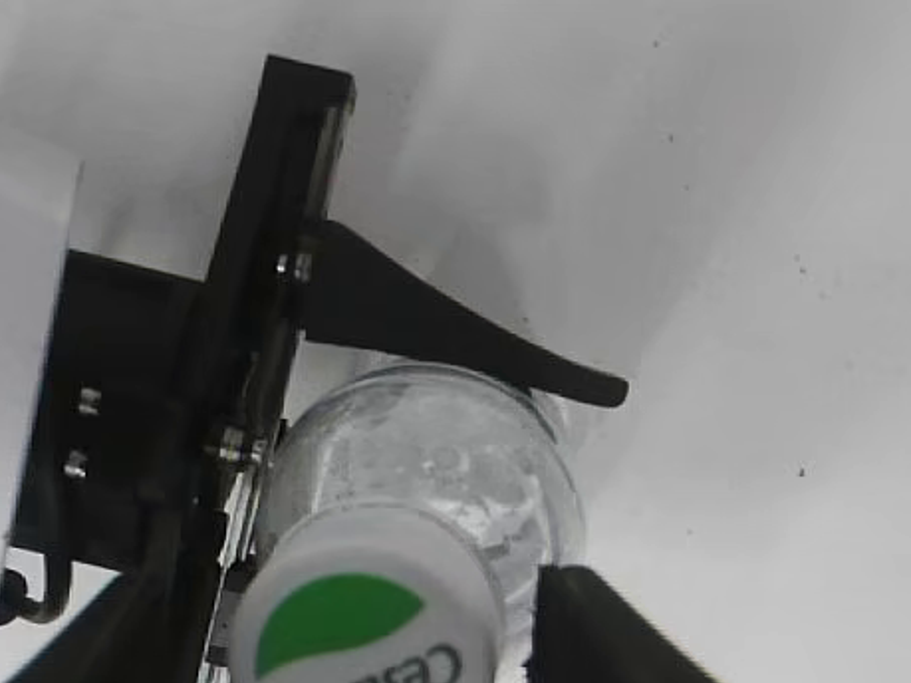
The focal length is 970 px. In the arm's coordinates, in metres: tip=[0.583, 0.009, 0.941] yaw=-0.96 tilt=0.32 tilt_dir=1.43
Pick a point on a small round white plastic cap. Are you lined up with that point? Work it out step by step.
Small round white plastic cap: pixel (370, 620)
Going straight down, the gripper lands at: (350, 644)
Offset right in the picture ≈ 0.005 m
Offset up in the picture ≈ 0.009 m
Picture right, in the arm's axes = (cos(yaw), sin(yaw)) = (cos(-0.96), sin(-0.96)) = (0.574, -0.819)
Picture up, in the arm's axes = (-sin(yaw), cos(yaw)) = (0.819, 0.574)
Move = offset right · picture right + offset up · picture up = 0.005 · (0.574, -0.819) + 0.009 · (0.819, 0.574) = (0.010, 0.001) m
New position = tip + move = (0.583, 0.009) + (0.010, 0.001) = (0.593, 0.010) m
Distance to move = √(0.010² + 0.001²) = 0.010 m
Lined up (within 0.02 m)? 0.010 < 0.02, so yes
